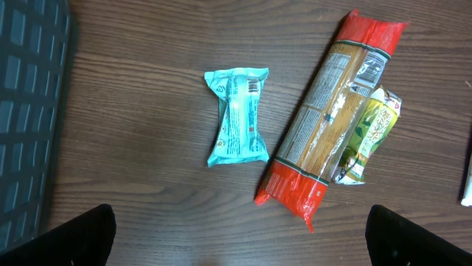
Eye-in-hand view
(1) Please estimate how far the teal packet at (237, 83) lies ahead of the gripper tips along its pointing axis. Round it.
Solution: 23 cm
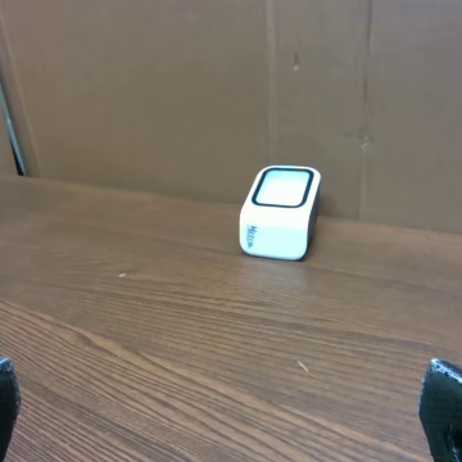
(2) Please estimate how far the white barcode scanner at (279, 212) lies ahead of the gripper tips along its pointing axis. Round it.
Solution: 41 cm
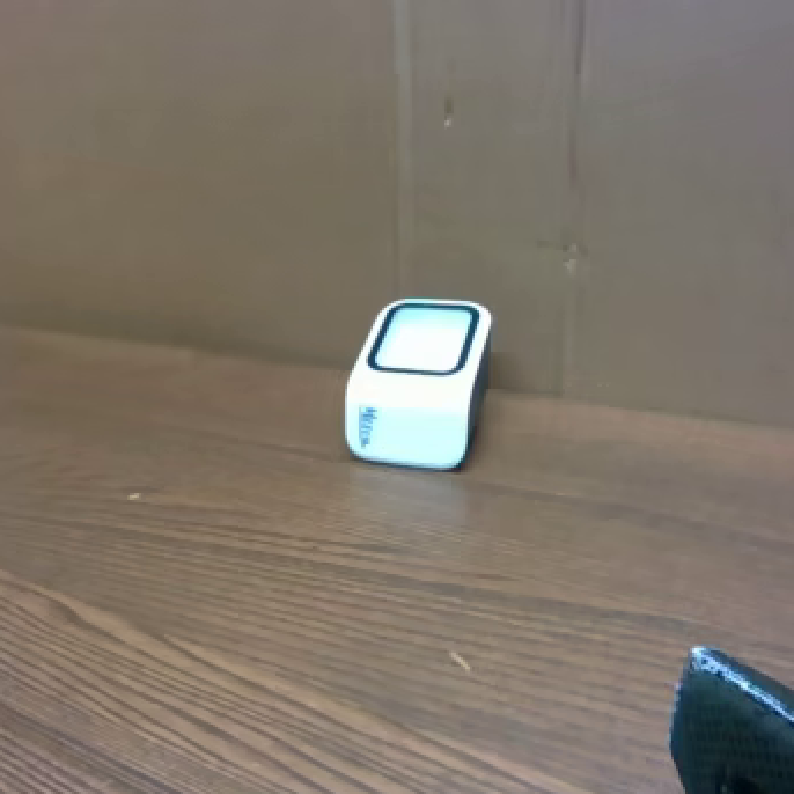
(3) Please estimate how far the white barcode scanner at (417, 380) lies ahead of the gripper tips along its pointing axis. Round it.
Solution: 42 cm
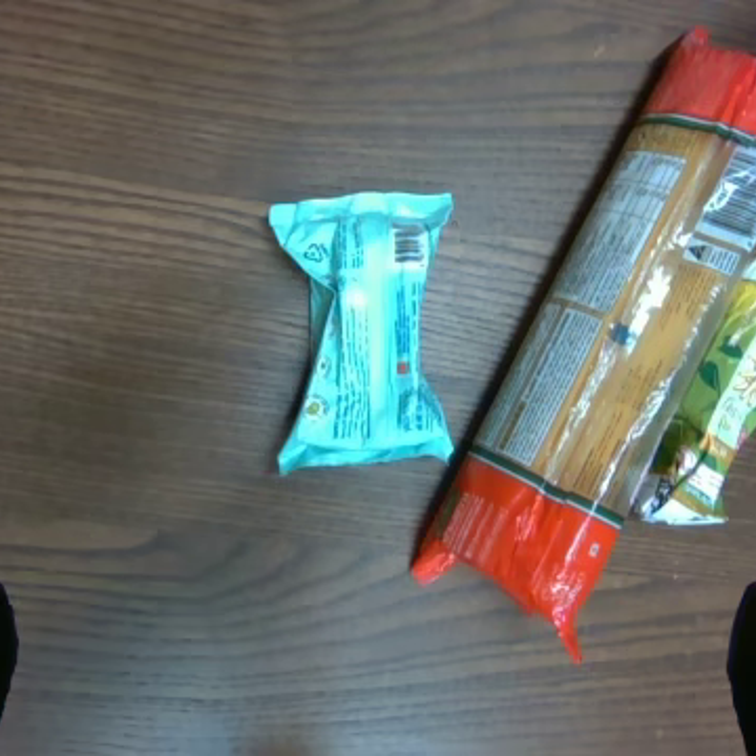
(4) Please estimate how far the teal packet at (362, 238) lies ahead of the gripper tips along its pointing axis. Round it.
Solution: 23 cm
